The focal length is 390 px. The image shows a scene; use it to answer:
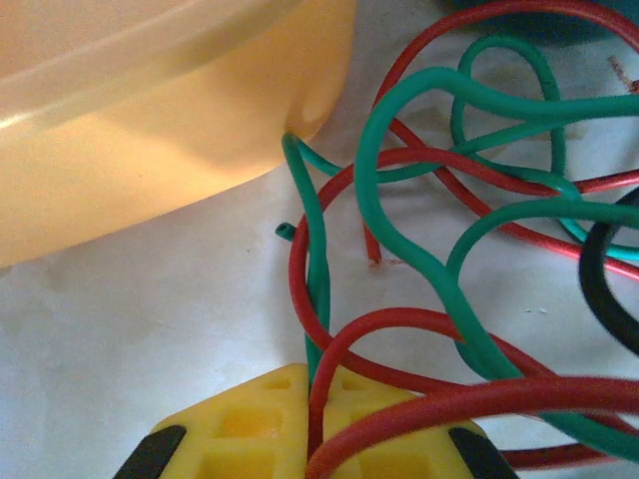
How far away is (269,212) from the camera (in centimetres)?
10.8

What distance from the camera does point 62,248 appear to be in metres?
0.11

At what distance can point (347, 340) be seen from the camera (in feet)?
0.25

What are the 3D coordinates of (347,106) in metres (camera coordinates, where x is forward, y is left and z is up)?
(0.113, -0.010, 0.039)

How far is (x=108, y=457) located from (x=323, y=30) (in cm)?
10.8

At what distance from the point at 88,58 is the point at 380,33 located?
3.80 inches

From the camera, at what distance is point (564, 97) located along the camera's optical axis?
10.7 cm

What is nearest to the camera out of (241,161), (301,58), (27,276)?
(301,58)

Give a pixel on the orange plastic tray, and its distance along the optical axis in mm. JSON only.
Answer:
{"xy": [150, 120], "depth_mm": 56}

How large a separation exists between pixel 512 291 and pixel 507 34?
7.4 centimetres

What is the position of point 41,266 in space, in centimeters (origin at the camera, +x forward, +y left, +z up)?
(11.1, 7.7, -0.7)

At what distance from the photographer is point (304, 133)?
9.5 cm

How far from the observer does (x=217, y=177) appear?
0.300ft

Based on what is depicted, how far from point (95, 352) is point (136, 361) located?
12 millimetres

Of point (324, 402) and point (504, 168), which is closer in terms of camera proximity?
point (324, 402)

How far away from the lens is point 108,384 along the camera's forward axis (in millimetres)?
101

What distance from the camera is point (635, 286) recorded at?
9.3 cm

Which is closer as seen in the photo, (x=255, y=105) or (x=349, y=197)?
(x=255, y=105)
